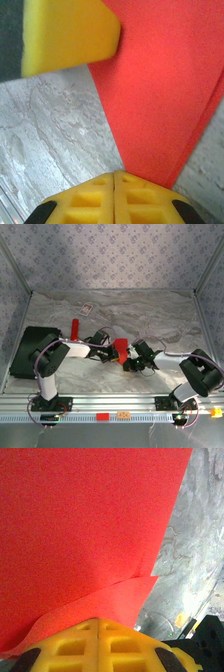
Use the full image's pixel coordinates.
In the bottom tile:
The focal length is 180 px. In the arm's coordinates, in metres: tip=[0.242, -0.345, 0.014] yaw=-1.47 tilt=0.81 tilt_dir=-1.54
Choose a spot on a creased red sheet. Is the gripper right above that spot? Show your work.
Creased red sheet: pixel (59, 532)
Where the gripper would land: (93, 627)
Gap right in the picture ≈ -0.016 m
Gap up in the picture ≈ 0.056 m
Picture right, in the arm's axes = (cos(yaw), sin(yaw)) = (cos(-1.47), sin(-1.47)) = (0.101, -0.995)
Picture up, in the arm's axes = (-sin(yaw), cos(yaw)) = (0.995, 0.101)
Move = gap right · picture right + gap up · picture up = -0.016 · (0.101, -0.995) + 0.056 · (0.995, 0.101) = (0.054, 0.022) m
Goal = tip + move = (0.242, -0.345) + (0.054, 0.022) = (0.296, -0.323) m
Distance to move = √(0.054² + 0.022²) = 0.058 m
Lined up (within 0.02 m)? 0.058 ≥ 0.02, so no
